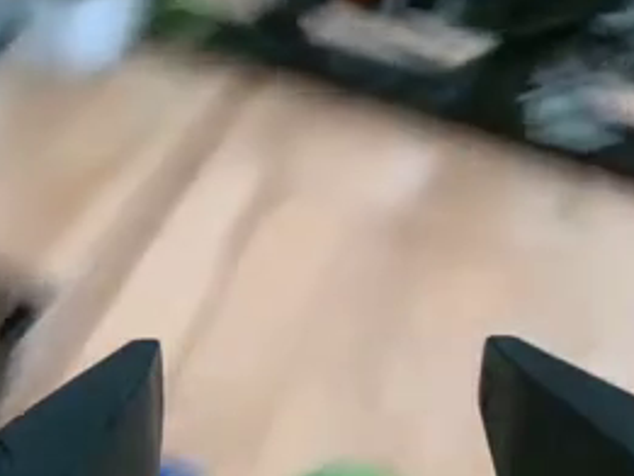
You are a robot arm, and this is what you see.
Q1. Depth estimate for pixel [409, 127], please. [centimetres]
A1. approximately 60 cm

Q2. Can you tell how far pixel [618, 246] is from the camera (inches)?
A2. approximately 21 in

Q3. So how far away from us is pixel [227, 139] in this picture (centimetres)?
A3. approximately 53 cm

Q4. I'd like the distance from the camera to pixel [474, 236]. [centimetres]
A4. approximately 51 cm

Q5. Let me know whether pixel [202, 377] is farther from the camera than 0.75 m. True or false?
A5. false

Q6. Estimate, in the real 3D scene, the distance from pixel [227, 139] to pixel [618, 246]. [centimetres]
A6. approximately 27 cm

